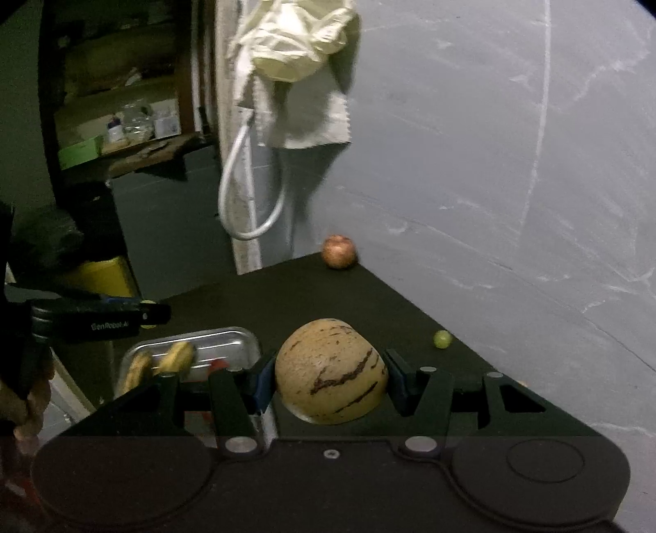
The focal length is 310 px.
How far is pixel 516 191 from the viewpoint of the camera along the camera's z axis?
0.959 feet

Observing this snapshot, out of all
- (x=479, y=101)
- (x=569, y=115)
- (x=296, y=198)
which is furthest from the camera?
(x=296, y=198)

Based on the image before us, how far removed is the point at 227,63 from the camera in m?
0.55

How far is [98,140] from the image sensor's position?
1255 mm

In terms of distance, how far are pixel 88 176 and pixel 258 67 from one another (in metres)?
1.66

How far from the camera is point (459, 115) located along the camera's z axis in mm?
316

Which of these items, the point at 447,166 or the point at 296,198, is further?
the point at 296,198

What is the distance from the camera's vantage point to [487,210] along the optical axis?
0.33 m

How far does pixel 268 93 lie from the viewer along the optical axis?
0.46 meters

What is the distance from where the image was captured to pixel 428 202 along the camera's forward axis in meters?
0.41

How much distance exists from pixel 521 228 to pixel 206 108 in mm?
1197

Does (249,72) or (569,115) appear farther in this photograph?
(249,72)

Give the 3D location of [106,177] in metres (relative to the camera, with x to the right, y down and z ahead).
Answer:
(-1.382, -0.641, 1.430)

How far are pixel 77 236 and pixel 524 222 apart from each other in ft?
5.65

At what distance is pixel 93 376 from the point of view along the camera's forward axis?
3.594 feet

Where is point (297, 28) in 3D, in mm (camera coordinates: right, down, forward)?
(-56, -406, 366)

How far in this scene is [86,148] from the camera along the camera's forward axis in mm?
1183

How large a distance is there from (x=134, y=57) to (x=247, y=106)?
1563 mm

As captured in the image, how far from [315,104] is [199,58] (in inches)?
56.38

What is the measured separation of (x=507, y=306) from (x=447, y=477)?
367 millimetres

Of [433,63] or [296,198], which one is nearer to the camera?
[433,63]

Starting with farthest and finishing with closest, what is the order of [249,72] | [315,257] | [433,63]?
[315,257] > [249,72] > [433,63]

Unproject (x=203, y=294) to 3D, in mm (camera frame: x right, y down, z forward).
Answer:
(-226, 22, 507)
